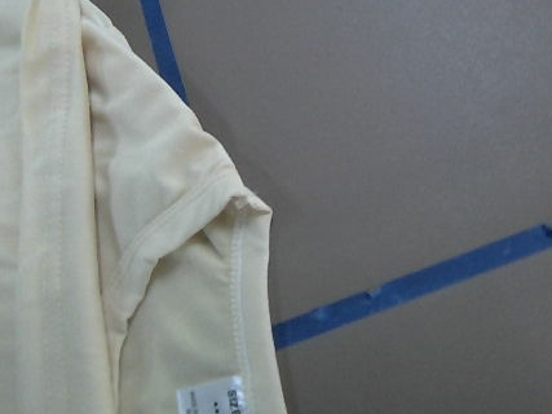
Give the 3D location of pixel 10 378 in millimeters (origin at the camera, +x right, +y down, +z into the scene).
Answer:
(-112, 72, 268)

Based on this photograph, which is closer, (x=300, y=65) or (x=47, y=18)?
(x=300, y=65)

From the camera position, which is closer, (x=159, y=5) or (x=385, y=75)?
(x=385, y=75)

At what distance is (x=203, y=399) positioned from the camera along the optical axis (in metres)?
0.232

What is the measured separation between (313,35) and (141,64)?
0.084 metres

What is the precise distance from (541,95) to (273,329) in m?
0.149

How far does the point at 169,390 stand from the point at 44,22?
18.8 cm

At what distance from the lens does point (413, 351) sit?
22.6 centimetres

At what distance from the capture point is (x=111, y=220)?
0.278 meters

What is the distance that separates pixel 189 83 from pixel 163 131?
29 mm

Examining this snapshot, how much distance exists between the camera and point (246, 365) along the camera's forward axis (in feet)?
0.763

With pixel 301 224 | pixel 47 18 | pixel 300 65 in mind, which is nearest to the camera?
pixel 301 224

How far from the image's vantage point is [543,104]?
24.3 centimetres

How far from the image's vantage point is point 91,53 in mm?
302

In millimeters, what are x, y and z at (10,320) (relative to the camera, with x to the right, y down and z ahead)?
(-116, 49, 276)

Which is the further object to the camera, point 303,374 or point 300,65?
point 300,65

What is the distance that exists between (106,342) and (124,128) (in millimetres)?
102

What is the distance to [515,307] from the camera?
0.221 m

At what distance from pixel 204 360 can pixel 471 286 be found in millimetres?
106

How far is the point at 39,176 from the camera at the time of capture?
0.287 m

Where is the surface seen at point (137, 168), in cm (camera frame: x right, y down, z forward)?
(-6.4, -1.8, 28.1)

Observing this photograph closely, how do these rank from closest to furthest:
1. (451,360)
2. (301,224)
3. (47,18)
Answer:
(451,360), (301,224), (47,18)

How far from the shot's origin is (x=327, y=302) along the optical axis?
9.52 inches
